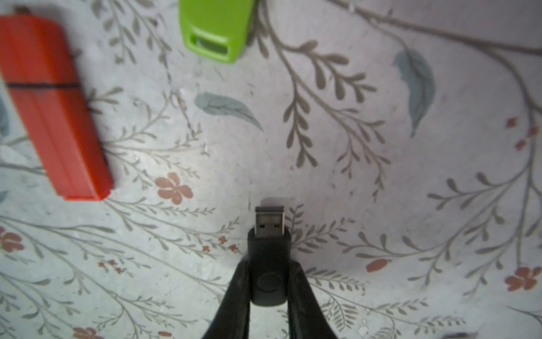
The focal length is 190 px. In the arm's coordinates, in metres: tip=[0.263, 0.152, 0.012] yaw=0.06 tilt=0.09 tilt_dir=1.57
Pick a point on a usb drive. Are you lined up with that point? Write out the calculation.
Usb drive: at (268, 249)
Going straight down, the gripper lands at: (269, 274)
Gap right in the image: about 0.000 m
Gap up in the image: about 0.019 m
Image right, in the arm's axes = (cos(yaw), sin(yaw)) = (cos(0.06), sin(0.06)) = (0.998, 0.060)
Image up, in the arm's axes = (-sin(yaw), cos(yaw)) = (-0.060, 0.998)
Move = gap right * image right + gap up * image up = 0.000 * (0.998, 0.060) + 0.019 * (-0.060, 0.998) = (-0.001, 0.019) m
New position = tip + move = (0.263, 0.152) + (-0.001, 0.019) = (0.262, 0.171) m
Length of the move = sqrt((-0.001)^2 + 0.019^2) = 0.019 m
Lined up (within 0.02 m)? 0.019 < 0.02, so yes
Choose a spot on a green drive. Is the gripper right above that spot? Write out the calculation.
Green drive: at (216, 28)
Going straight down, the gripper lands at: (269, 274)
Gap right in the image: about -0.014 m
Gap up in the image: about 0.095 m
Image right, in the arm's axes = (cos(yaw), sin(yaw)) = (cos(0.06), sin(0.06)) = (0.998, 0.060)
Image up, in the arm's axes = (-sin(yaw), cos(yaw)) = (-0.060, 0.998)
Move = gap right * image right + gap up * image up = -0.014 * (0.998, 0.060) + 0.095 * (-0.060, 0.998) = (-0.020, 0.094) m
New position = tip + move = (0.263, 0.152) + (-0.020, 0.094) = (0.243, 0.246) m
Length of the move = sqrt((-0.020)^2 + 0.094^2) = 0.096 m
Lined up (within 0.02 m)? 0.096 >= 0.02, so no
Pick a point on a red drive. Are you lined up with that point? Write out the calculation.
Red drive: at (52, 108)
Going straight down, the gripper lands at: (269, 274)
Gap right in the image: about -0.068 m
Gap up in the image: about 0.075 m
Image right, in the arm's axes = (cos(yaw), sin(yaw)) = (cos(0.06), sin(0.06)) = (0.998, 0.060)
Image up, in the arm's axes = (-sin(yaw), cos(yaw)) = (-0.060, 0.998)
Move = gap right * image right + gap up * image up = -0.068 * (0.998, 0.060) + 0.075 * (-0.060, 0.998) = (-0.072, 0.071) m
New position = tip + move = (0.263, 0.152) + (-0.072, 0.071) = (0.191, 0.223) m
Length of the move = sqrt((-0.072)^2 + 0.071^2) = 0.101 m
Lined up (within 0.02 m)? 0.101 >= 0.02, so no
